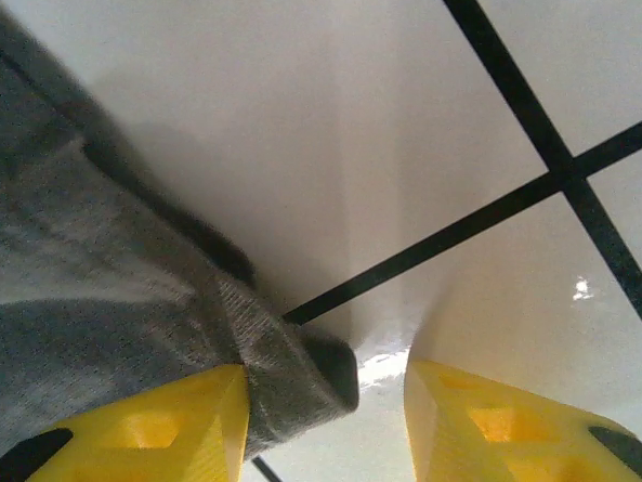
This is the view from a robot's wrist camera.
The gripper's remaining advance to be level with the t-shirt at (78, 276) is 0.7 cm.
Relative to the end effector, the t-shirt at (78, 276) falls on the left.
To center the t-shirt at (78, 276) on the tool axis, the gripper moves 5.2 cm to the left and 2.3 cm up.
